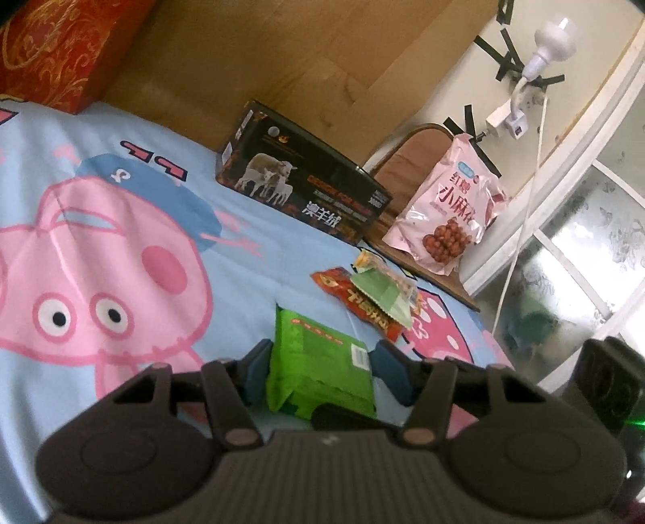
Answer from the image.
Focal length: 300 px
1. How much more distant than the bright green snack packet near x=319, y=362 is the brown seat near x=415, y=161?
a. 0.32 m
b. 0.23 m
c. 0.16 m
a. 0.32 m
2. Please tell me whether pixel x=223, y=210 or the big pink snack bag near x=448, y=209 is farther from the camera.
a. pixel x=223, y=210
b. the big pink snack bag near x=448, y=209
b. the big pink snack bag near x=448, y=209
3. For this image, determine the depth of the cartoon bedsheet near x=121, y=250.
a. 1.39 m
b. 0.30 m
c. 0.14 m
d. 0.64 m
c. 0.14 m
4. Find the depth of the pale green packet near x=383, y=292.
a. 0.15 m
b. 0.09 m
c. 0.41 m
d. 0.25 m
d. 0.25 m
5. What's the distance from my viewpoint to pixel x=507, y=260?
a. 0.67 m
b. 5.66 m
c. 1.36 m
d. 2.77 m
a. 0.67 m
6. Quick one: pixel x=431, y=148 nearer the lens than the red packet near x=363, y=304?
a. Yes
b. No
b. No
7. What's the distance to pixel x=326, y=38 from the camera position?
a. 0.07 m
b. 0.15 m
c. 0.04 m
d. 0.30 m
d. 0.30 m
